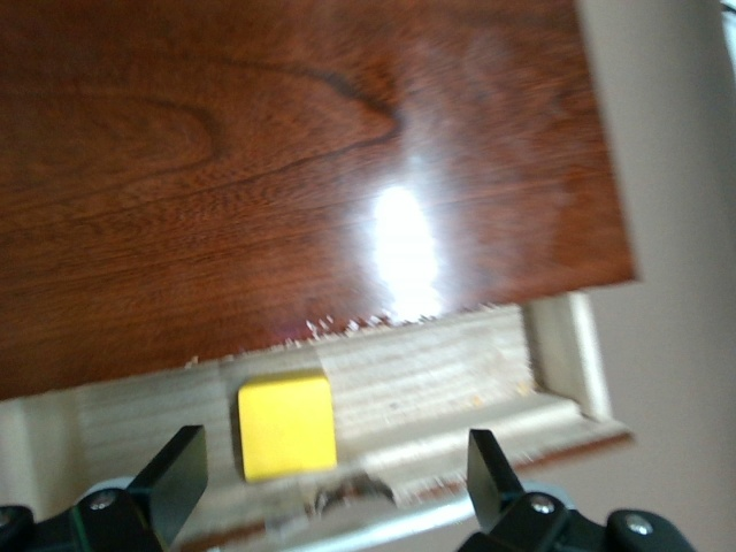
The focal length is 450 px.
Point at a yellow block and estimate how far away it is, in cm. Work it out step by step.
Pixel: (288, 422)
Edges: (240, 430), (333, 419)
Apparent size = sqrt((333 - 240)^2 + (430 - 419)^2) = 94 px
Actual size: about 5.1 cm
Distance from the camera = focal length * actual size / apparent size = 450 * 5.1 / 94 = 24.4 cm
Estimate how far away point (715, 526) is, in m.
0.340
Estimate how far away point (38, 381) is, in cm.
18.1
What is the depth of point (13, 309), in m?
0.182
